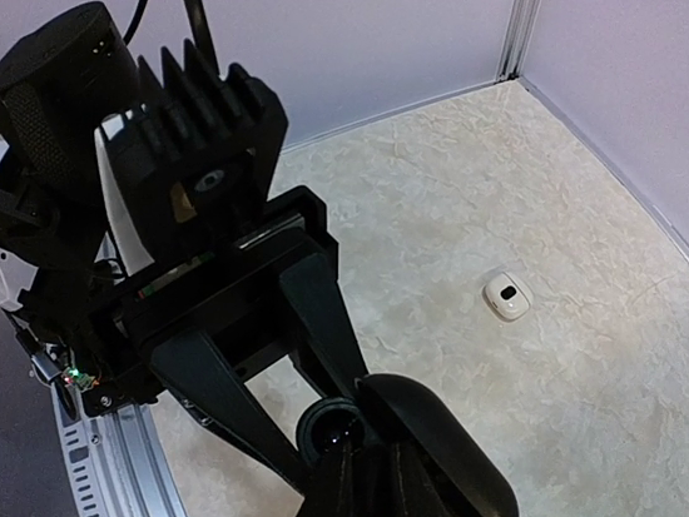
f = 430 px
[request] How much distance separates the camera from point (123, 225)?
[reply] 11.7cm
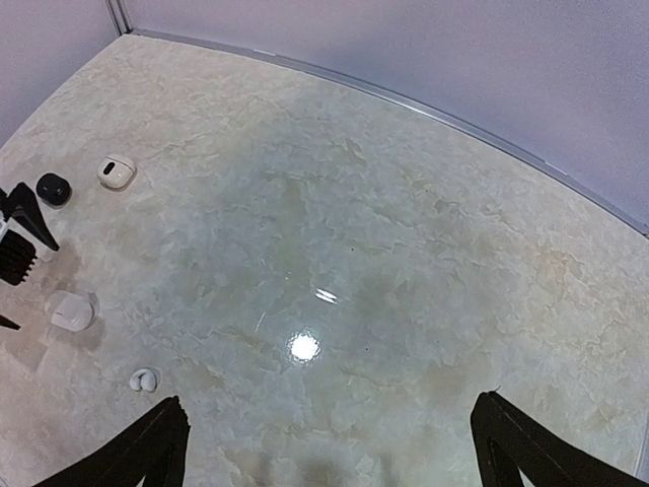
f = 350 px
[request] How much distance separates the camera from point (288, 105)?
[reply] 46.0cm
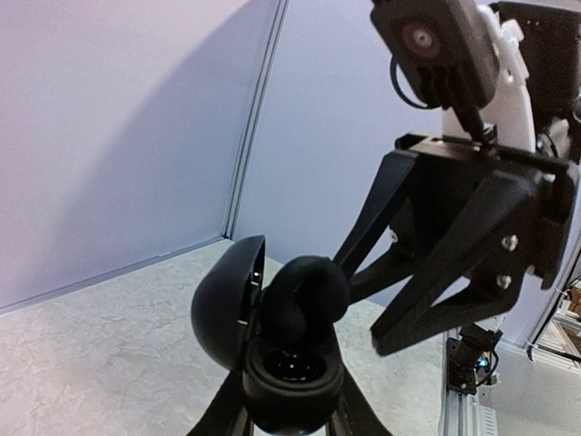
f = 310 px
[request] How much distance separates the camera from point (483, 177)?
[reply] 10.9cm
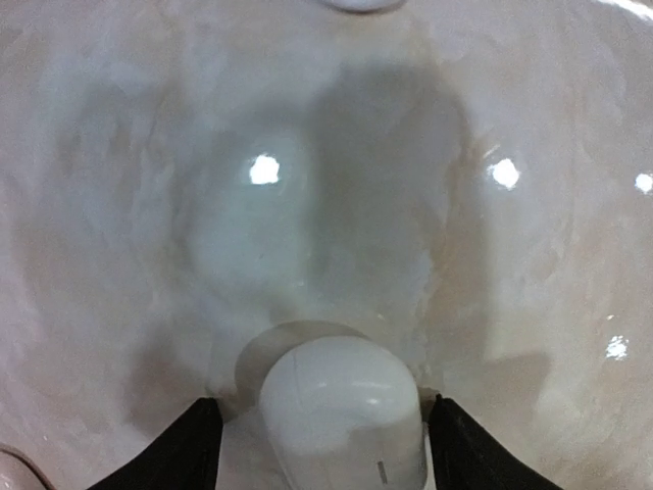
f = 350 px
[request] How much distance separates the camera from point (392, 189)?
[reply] 8.1cm
